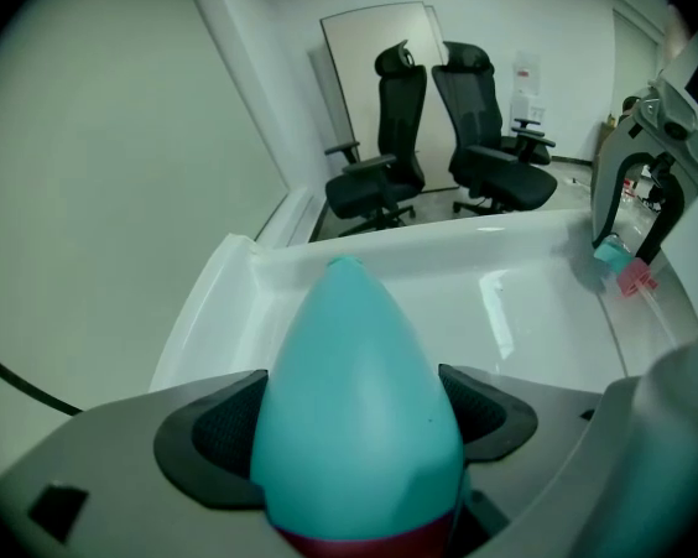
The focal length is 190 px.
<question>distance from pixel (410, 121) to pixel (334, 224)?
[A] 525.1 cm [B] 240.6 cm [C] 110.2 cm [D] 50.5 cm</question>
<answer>C</answer>
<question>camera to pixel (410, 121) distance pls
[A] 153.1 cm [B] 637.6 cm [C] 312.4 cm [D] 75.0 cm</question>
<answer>D</answer>
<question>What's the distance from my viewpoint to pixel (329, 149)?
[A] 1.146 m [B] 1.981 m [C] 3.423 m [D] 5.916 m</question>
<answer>A</answer>
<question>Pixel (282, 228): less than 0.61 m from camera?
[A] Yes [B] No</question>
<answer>B</answer>
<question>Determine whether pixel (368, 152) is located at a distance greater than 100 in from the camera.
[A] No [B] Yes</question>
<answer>A</answer>
